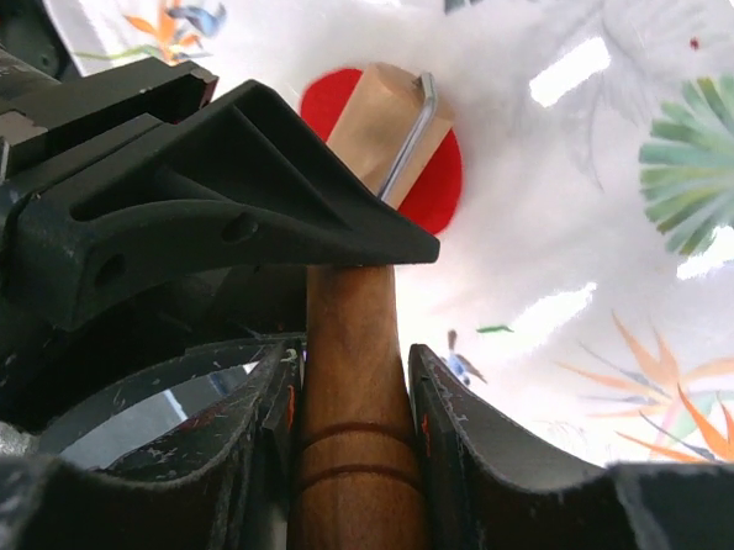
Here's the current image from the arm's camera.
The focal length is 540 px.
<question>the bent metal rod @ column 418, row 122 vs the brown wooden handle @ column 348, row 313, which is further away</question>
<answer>bent metal rod</answer>
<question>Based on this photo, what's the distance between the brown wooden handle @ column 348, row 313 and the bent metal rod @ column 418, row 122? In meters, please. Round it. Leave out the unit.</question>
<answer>0.08</answer>
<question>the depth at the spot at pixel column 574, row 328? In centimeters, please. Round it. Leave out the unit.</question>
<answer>24</answer>
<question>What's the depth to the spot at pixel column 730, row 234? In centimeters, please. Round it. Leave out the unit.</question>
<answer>19</answer>
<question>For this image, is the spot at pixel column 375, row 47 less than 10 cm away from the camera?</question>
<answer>nope</answer>
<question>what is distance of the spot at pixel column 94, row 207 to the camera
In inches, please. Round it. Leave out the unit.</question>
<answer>4</answer>
